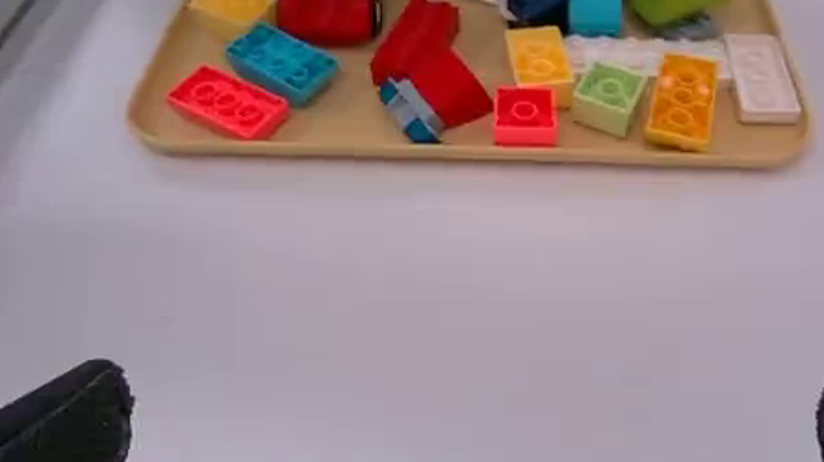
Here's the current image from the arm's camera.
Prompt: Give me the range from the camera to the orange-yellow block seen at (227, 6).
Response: 45.2 centimetres.

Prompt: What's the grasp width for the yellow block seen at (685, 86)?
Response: 3.2 centimetres.

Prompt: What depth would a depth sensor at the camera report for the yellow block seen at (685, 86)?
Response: 39.9 centimetres.

